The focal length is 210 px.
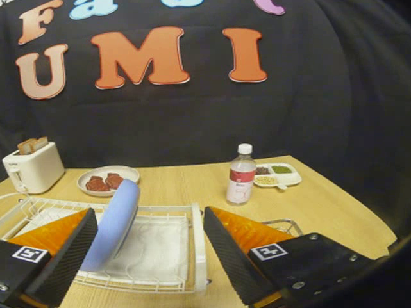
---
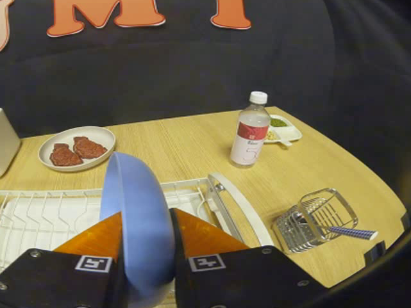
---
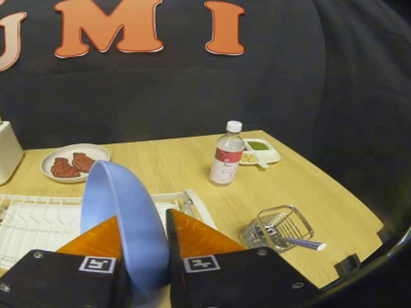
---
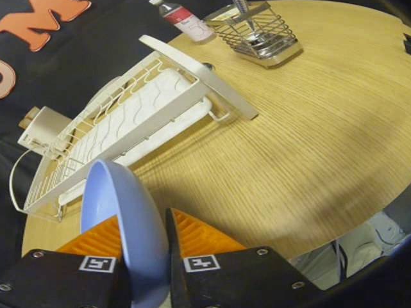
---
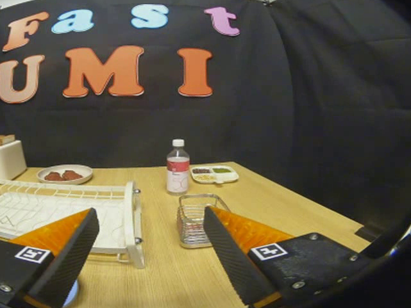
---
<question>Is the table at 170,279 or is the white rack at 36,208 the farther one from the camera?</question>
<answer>the white rack</answer>
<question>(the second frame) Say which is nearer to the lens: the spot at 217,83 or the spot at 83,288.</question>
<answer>the spot at 83,288</answer>
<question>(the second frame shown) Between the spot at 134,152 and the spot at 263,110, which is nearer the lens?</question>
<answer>the spot at 263,110</answer>
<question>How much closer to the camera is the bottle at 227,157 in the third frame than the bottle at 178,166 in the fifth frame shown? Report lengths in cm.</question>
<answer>9 cm</answer>
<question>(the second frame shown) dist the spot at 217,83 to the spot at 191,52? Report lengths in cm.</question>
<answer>about 14 cm</answer>
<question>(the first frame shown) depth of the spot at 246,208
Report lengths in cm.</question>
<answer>about 48 cm</answer>
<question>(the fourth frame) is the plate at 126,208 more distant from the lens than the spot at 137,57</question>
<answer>no</answer>
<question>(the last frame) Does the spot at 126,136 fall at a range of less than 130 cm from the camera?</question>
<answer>yes</answer>
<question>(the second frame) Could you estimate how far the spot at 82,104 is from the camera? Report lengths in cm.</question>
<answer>about 53 cm</answer>
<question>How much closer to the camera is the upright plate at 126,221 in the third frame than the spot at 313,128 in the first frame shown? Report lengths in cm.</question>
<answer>72 cm</answer>
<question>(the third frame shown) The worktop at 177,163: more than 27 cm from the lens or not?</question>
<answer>yes</answer>
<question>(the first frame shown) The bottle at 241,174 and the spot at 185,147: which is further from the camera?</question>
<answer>the spot at 185,147</answer>
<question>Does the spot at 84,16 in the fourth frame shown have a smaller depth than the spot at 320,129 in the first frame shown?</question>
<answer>yes</answer>
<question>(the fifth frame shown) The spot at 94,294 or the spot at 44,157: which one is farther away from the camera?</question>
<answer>the spot at 44,157</answer>
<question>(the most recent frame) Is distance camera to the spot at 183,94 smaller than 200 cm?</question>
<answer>yes</answer>
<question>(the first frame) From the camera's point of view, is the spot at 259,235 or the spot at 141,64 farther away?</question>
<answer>the spot at 141,64</answer>
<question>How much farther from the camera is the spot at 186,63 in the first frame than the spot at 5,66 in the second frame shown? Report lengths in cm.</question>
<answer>31 cm</answer>
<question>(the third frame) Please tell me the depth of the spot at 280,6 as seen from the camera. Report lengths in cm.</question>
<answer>about 60 cm</answer>
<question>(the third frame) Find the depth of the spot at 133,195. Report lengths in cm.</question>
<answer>about 11 cm</answer>
